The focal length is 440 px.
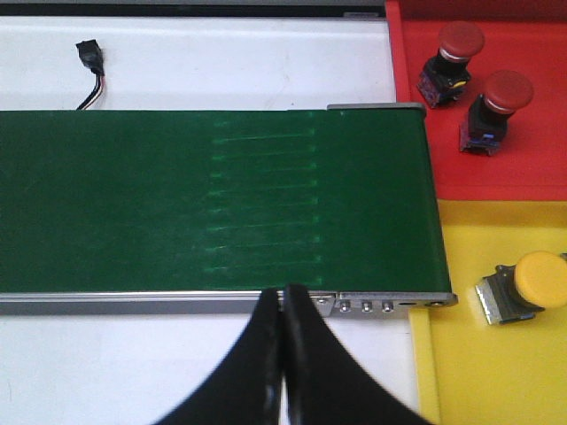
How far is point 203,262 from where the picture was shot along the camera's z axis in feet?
0.995

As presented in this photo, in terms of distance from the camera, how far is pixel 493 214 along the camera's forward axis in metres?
0.370

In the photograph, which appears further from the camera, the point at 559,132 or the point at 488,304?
the point at 559,132

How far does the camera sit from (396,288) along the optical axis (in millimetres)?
293

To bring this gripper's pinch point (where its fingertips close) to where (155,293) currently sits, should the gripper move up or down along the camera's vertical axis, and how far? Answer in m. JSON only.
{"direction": "down", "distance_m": 0.030}

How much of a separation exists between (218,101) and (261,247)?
200 millimetres

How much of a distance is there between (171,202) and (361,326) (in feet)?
0.585

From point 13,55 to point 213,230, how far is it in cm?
34.2

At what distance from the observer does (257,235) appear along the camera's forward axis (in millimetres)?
311

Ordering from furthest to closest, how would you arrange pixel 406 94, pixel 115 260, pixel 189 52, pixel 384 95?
pixel 189 52 → pixel 384 95 → pixel 406 94 → pixel 115 260

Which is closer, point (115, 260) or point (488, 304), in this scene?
point (115, 260)

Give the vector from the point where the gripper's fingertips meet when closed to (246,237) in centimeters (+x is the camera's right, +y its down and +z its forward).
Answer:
(-2.7, -0.7, 19.4)

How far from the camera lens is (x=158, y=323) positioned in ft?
1.166

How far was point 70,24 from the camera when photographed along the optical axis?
0.494 metres

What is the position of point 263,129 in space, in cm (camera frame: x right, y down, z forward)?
(-1.4, -5.8, 34.7)

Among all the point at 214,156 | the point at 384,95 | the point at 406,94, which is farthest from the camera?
the point at 384,95

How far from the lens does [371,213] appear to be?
0.317 meters

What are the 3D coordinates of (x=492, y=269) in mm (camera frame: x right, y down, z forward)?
(175, 56, 364)

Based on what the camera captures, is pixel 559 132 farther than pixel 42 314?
Yes

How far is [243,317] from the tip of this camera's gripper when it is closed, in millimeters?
250

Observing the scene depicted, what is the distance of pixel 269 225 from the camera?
1.031ft

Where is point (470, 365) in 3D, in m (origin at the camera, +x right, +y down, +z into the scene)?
(0.144, 0.124, 0.334)

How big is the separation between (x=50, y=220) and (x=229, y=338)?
16.1 centimetres

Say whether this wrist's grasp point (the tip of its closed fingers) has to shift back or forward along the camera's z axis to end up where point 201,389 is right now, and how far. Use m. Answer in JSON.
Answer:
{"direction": "back", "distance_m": 0.046}

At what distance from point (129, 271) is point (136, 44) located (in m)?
0.288

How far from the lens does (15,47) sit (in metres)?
0.481

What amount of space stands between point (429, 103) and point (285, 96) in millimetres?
142
